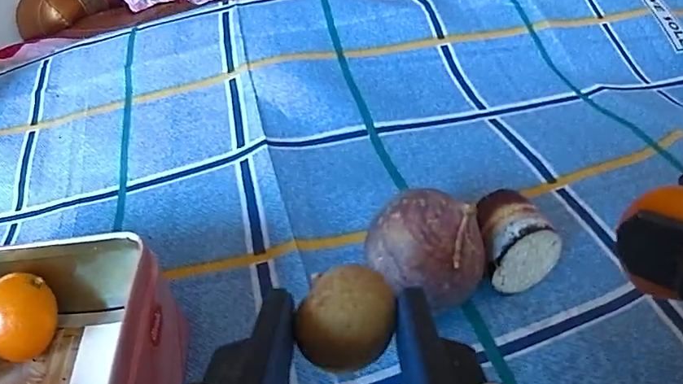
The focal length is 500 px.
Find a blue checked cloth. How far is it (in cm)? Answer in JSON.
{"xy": [440, 77], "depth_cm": 33.7}
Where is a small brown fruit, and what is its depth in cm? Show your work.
Pixel: (347, 327)
Edge pixels: (319, 368), (375, 271)
Size in the image = sqrt((375 - 319)^2 + (368 - 271)^2) = 112 px
Real size: about 2.7 cm
Depth = focal length * real size / size in the image = 500 * 2.7 / 112 = 12.1 cm
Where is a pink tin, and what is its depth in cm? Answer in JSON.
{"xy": [147, 338], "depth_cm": 14.6}
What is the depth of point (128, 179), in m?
0.283
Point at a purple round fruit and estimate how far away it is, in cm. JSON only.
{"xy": [426, 248], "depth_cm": 16.6}
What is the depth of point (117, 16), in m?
1.917
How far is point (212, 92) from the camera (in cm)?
32.8
